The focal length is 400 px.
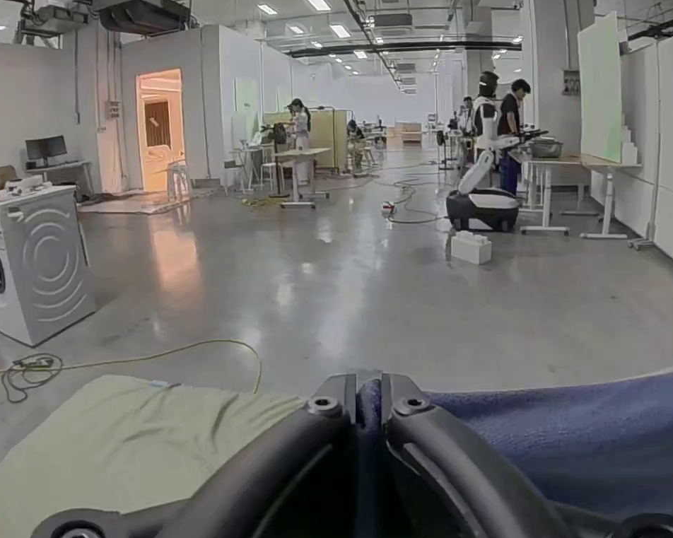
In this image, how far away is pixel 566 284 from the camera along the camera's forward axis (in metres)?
2.431

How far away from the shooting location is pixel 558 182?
4825 mm

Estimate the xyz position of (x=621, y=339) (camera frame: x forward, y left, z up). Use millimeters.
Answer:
(1721, -1437, -420)

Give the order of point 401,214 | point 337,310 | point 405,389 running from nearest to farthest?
1. point 405,389
2. point 337,310
3. point 401,214

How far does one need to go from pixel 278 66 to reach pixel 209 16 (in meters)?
1.682

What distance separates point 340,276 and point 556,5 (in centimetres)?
494.0

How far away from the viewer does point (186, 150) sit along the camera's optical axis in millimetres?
6578

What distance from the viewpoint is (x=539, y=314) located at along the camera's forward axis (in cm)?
211.2

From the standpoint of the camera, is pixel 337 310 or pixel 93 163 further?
pixel 93 163

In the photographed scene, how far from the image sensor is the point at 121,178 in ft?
22.145

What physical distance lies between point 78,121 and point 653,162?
324.14 inches

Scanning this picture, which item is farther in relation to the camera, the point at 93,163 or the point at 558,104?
the point at 93,163

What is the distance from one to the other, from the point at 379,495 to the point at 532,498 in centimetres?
4.6

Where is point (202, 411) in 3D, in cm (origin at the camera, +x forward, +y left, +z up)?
(88.1, 31.0, -33.6)

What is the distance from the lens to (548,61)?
4490 millimetres

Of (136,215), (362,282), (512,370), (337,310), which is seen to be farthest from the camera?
(136,215)

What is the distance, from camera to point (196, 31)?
591.6 cm

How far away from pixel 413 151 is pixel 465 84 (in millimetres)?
1461

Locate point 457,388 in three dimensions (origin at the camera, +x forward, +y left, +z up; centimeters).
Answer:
(162.8, -50.2, -52.0)

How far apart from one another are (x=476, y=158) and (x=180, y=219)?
3582 mm

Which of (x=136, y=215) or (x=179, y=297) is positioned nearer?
(x=179, y=297)

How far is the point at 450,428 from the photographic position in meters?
0.082

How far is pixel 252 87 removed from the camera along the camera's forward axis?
6.840m
